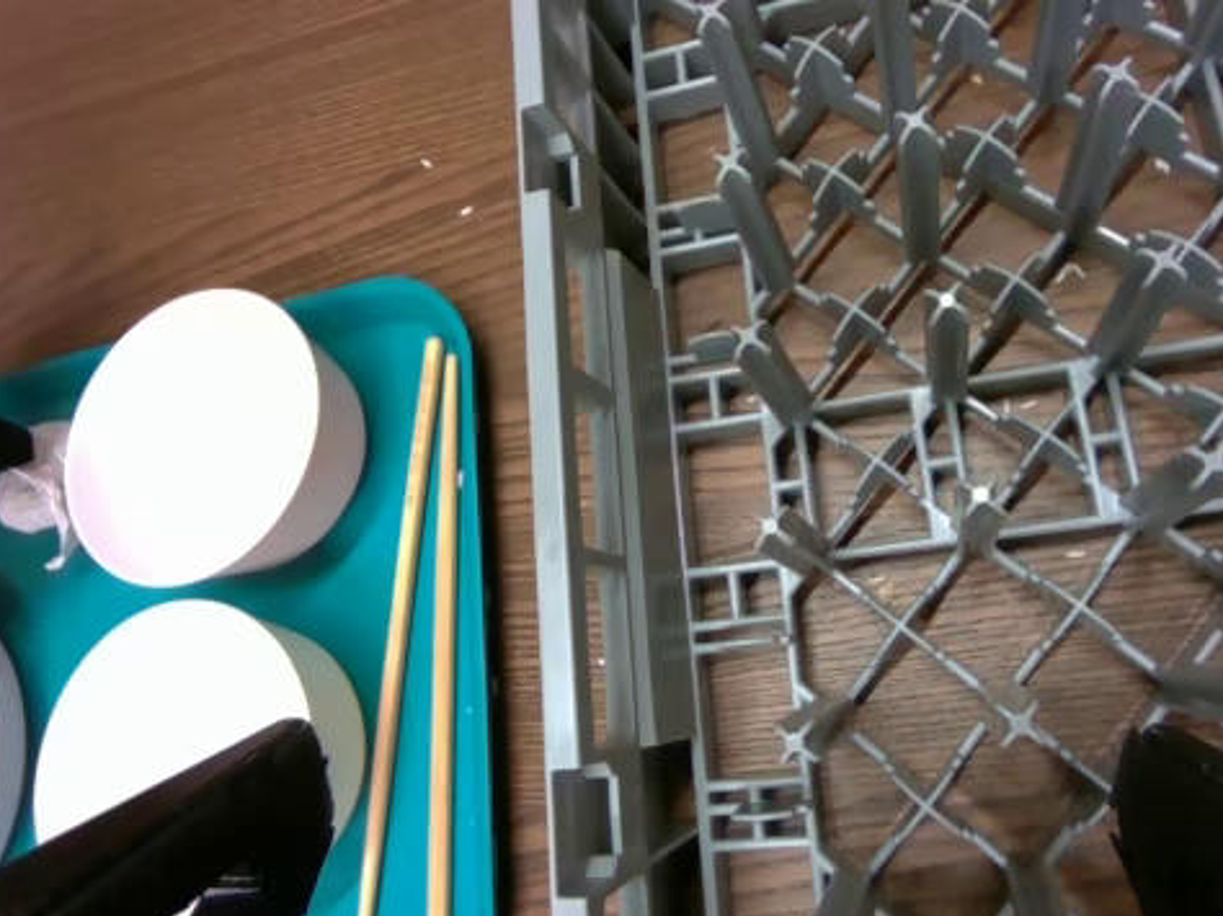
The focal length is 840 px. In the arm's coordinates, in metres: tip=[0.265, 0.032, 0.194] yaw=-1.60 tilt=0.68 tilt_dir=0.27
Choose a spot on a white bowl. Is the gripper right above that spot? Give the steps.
White bowl: pixel (218, 427)
Spot straight below the gripper: (860, 685)
Error right in the picture ~ -0.266 m
Error up in the picture ~ 0.101 m
Picture right, in the arm's axes = (cos(yaw), sin(yaw)) = (cos(-1.60), sin(-1.60)) = (-0.029, -1.000)
Picture up, in the arm's axes = (-sin(yaw), cos(yaw)) = (1.000, -0.029)
Move = error right * picture right + error up * picture up = -0.266 * (-0.029, -1.000) + 0.101 * (1.000, -0.029) = (0.109, 0.263) m
Target = tip + move = (0.265, 0.032) + (0.109, 0.263) = (0.374, 0.295) m
Length of the move = sqrt(0.109**2 + 0.263**2) = 0.285 m
Lined up (within 0.02 m)? 0.285 >= 0.02, so no
